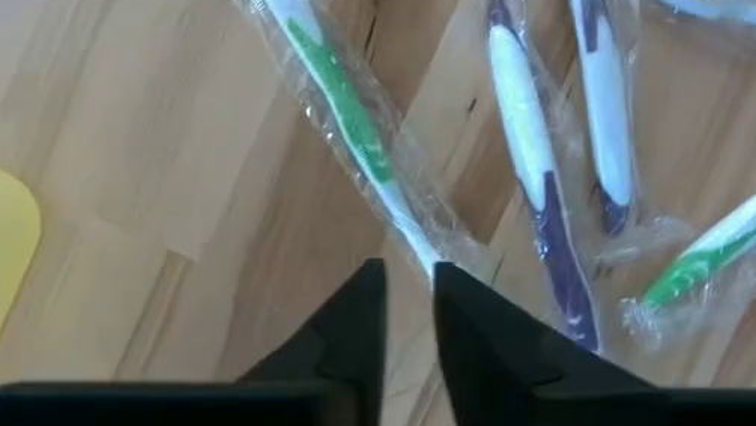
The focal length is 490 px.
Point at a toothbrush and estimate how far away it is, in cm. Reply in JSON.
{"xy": [517, 97], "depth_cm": 15.3}
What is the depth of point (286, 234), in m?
0.160
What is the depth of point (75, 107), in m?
0.161
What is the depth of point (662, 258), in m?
0.158
